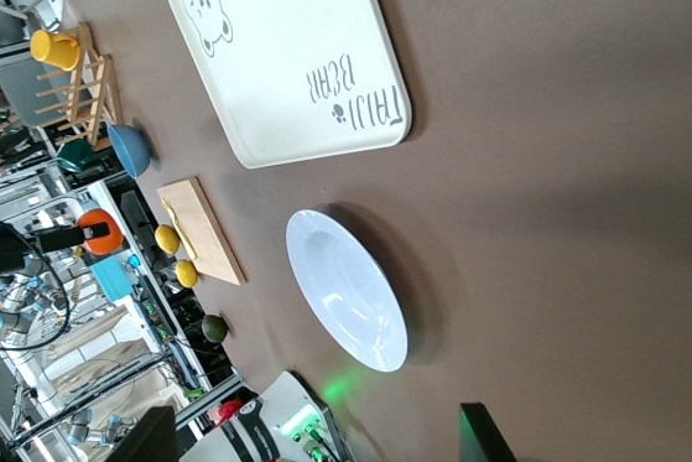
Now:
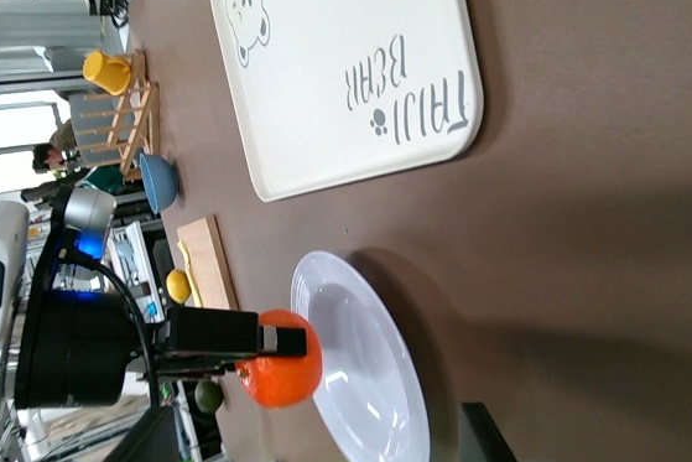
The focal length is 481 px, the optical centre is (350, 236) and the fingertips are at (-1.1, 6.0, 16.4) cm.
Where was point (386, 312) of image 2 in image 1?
[364, 249]
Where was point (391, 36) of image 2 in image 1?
[340, 54]
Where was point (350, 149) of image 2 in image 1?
[318, 131]
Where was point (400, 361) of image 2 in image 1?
[379, 281]
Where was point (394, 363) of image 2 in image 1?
[374, 282]
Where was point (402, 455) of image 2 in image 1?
[389, 342]
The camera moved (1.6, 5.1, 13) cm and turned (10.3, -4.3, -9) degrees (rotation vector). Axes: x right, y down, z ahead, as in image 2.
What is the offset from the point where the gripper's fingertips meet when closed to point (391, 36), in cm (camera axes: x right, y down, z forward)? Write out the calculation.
Same point in image 1: (340, 54)
Lens distortion: small
Without the rotation = (340, 54) rotated by (-10.3, 4.3, 9) degrees = (396, 150)
Parallax in y = 150 - 36 = 114 px
Pixels from centre = 150 - 236 = -86 px
Depth = (focal length * move down - pixels from centre * move ahead) / parallax = (481 * 5.1 - (-86) * 13) / 114 = (2453.1 - (-1118)) / 114 = 3571.1 / 114 = 31.3 cm
Right of the camera = (x - centre x) * depth / focal length = (391 - 350) * 31.3 / 481 = 2.7 cm
Down from the camera = (y - centre y) * depth / focal length = (36 - 236) * 31.3 / 481 = -13.0 cm
Offset = (right, down, depth) - fingertips = (2.7, -13.0, 31.3) - (-1.1, 6.0, 16.4) = (3.8, -19.0, 14.9) cm
Would the fingertips close on that exact spot? no
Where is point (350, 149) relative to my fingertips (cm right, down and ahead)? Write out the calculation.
Same point in image 1: (318, 131)
Lens distortion: small
Without the rotation = (318, 131) rotated by (-10.3, 4.3, 9) degrees = (364, 218)
Parallax in y = 218 - 149 = 69 px
Pixels from centre = 218 - 236 = -18 px
Depth = (focal length * move down - pixels from centre * move ahead) / parallax = (481 * 5.1 - (-18) * 13) / 69 = (2453.1 - (-234)) / 69 = 2687.1 / 69 = 38.9 cm
Right of the camera = (x - centre x) * depth / focal length = (350 - 350) * 38.9 / 481 = 0.0 cm
Down from the camera = (y - centre y) * depth / focal length = (149 - 236) * 38.9 / 481 = -7.0 cm
Offset = (right, down, depth) - fingertips = (0.0, -7.0, 38.9) - (-1.1, 6.0, 16.4) = (1.1, -13.0, 22.5) cm
Would the fingertips close on that exact spot? no
